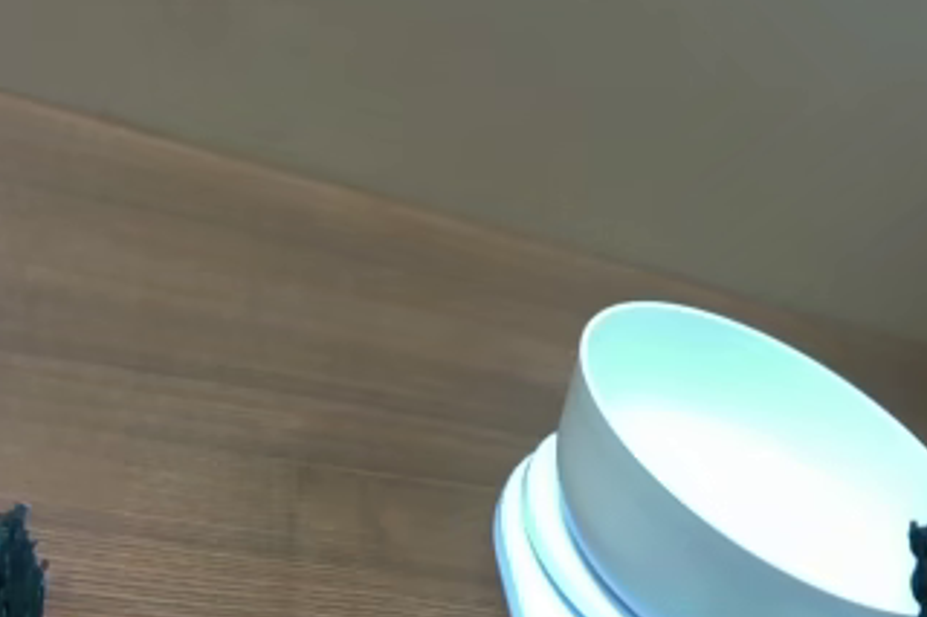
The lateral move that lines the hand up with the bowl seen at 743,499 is 4 inches right.
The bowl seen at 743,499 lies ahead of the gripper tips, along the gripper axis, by 10 inches.
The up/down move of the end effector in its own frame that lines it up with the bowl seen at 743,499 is 8 inches down.
